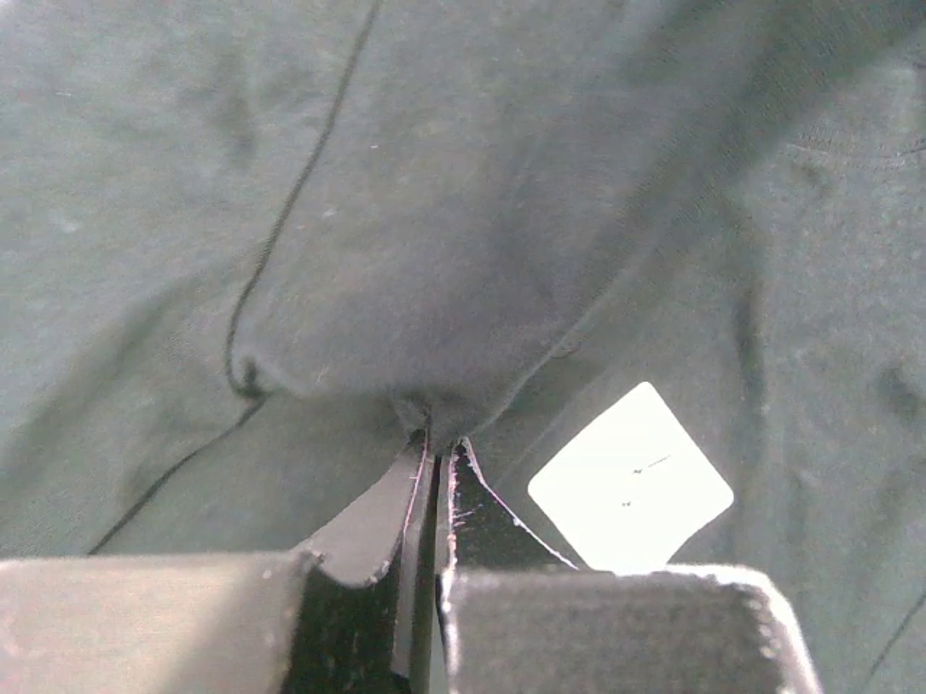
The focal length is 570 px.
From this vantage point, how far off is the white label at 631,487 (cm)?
approx. 17.4 cm

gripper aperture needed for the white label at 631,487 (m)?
approx. 0.049 m

